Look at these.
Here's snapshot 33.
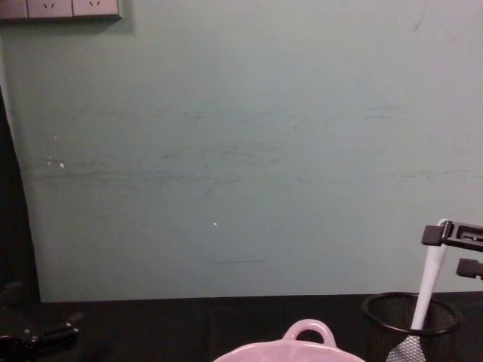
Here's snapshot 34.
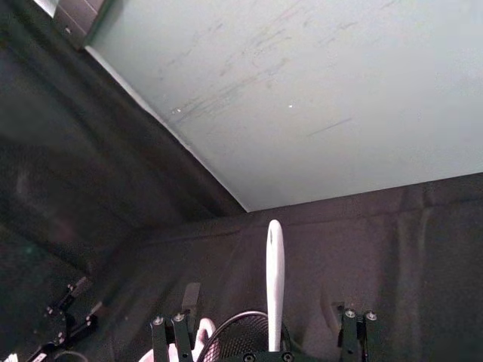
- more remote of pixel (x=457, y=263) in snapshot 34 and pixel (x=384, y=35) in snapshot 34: pixel (x=384, y=35) in snapshot 34
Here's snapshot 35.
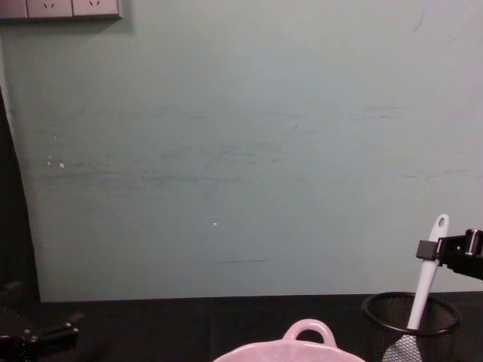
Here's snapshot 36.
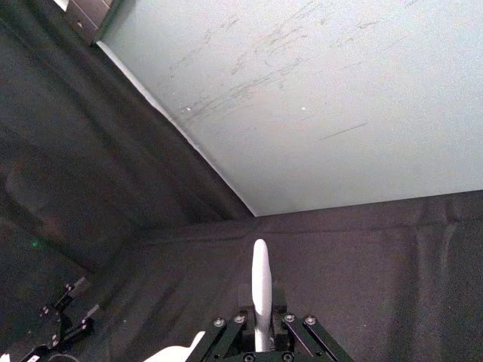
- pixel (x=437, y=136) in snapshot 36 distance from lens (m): 0.59
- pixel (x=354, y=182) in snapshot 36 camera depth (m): 0.77
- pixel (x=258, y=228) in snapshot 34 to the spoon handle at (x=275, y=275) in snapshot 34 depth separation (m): 0.32
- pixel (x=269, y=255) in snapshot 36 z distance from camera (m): 0.43
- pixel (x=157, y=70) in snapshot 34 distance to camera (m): 0.81
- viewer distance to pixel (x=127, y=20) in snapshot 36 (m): 0.74
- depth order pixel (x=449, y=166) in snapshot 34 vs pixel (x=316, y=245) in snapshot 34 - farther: pixel (x=449, y=166) in snapshot 34
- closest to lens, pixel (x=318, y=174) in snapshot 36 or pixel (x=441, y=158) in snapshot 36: pixel (x=441, y=158) in snapshot 36
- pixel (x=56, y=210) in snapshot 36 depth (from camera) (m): 0.83
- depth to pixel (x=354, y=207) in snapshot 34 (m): 0.39
